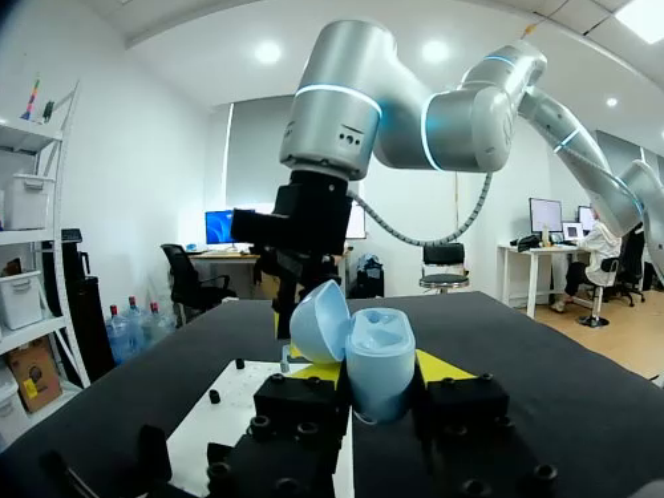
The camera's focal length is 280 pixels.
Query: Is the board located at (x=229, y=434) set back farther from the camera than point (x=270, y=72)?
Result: no
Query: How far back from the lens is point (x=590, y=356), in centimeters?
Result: 22.6 cm
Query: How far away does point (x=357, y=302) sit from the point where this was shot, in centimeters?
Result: 66.4 cm
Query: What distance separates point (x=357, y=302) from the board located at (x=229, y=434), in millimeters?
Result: 498 mm
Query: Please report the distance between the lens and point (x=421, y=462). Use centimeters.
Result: 15.5 cm
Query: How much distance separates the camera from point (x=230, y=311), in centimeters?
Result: 60.2 cm
